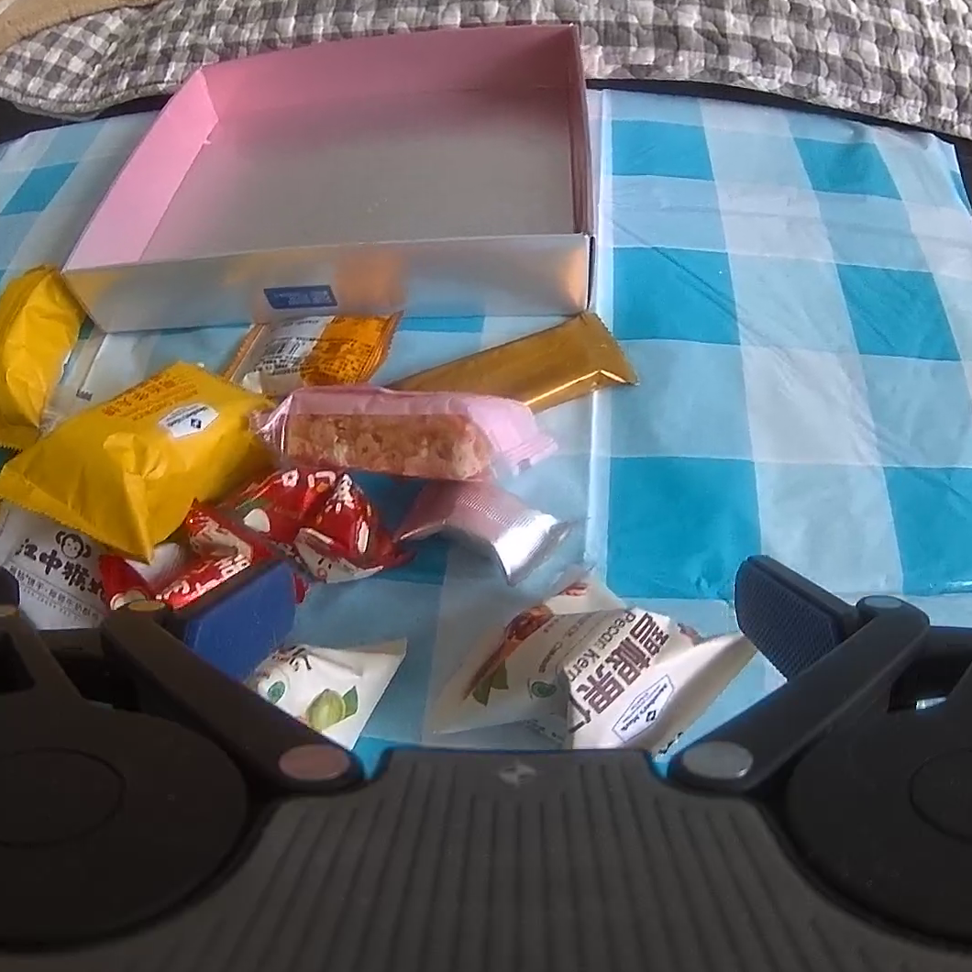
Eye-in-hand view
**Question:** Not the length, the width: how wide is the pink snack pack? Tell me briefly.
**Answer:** The width of the pink snack pack is 0.027 metres.

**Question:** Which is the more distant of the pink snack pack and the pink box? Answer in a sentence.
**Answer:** Seen from the camera, of the pink snack pack and the pink box the further one is the pink box.

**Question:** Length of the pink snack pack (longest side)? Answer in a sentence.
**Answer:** The longest side of the pink snack pack is approximately 0.105 metres.

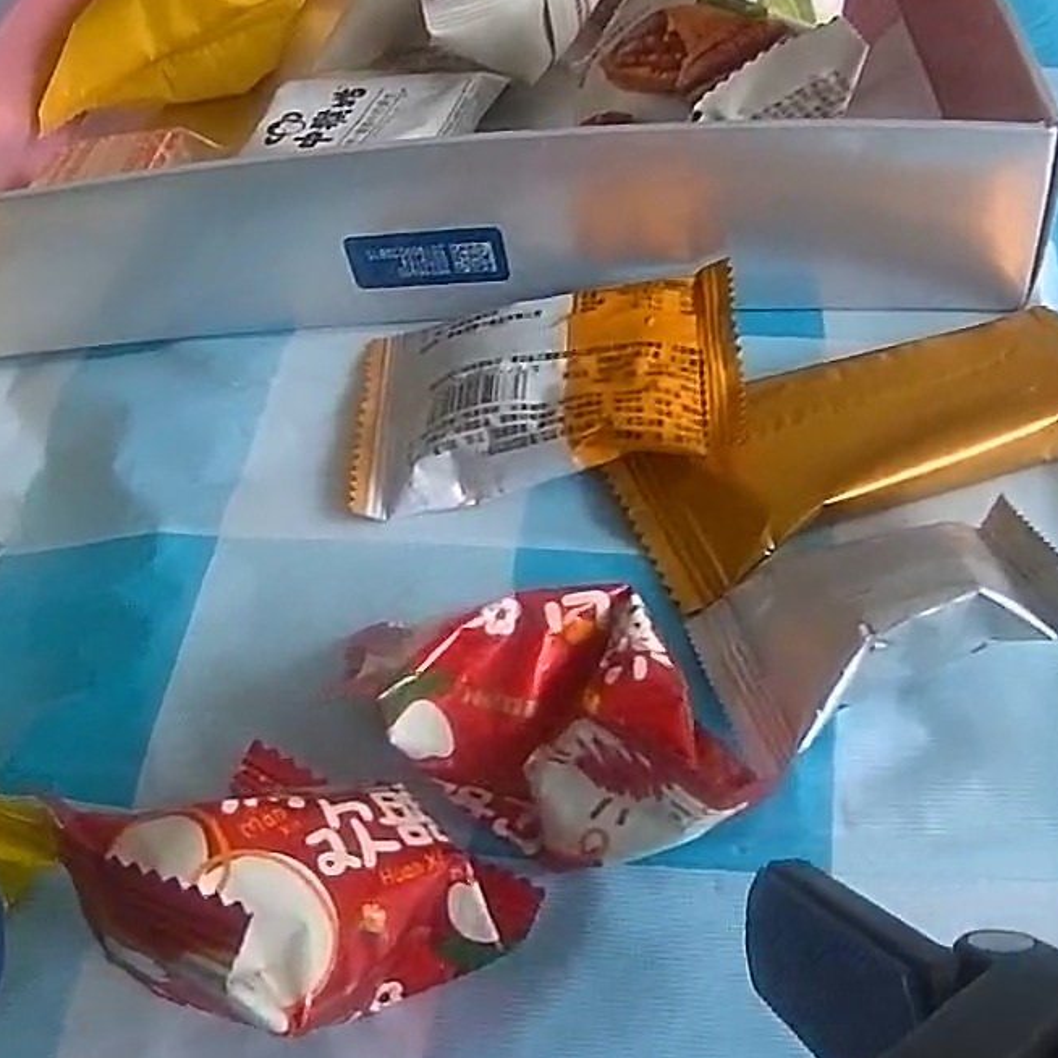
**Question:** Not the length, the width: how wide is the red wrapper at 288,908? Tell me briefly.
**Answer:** The width of the red wrapper at 288,908 is 0.048 metres.

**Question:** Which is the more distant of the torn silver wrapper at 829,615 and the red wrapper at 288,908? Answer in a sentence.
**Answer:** Seen from the camera, of the torn silver wrapper at 829,615 and the red wrapper at 288,908 the further one is the torn silver wrapper.

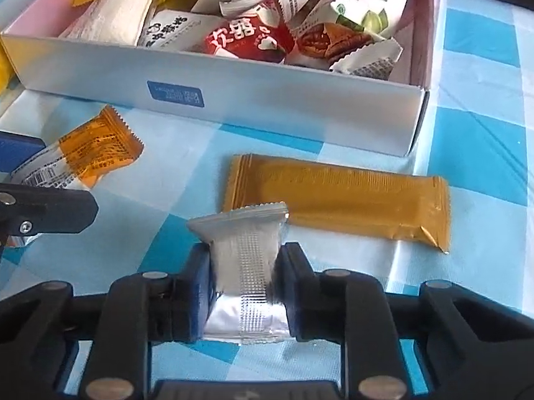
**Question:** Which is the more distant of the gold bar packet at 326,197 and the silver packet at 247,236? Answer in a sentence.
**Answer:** Seen from the camera, of the gold bar packet at 326,197 and the silver packet at 247,236 the further one is the gold bar packet.

